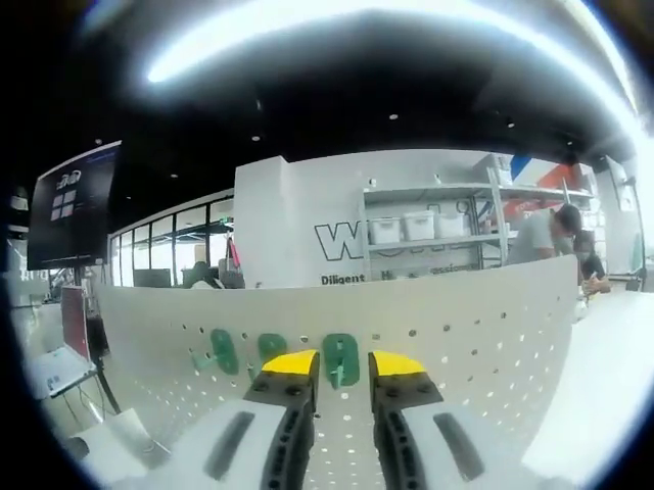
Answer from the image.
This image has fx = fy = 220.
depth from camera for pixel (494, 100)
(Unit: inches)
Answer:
61.8 in
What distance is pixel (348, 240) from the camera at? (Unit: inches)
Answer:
106.6 in
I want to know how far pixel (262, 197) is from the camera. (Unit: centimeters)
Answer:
267.3 cm
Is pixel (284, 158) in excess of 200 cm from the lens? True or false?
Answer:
True
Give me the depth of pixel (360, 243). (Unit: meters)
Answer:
2.687 m
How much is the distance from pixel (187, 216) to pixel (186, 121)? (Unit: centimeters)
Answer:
265.0 cm
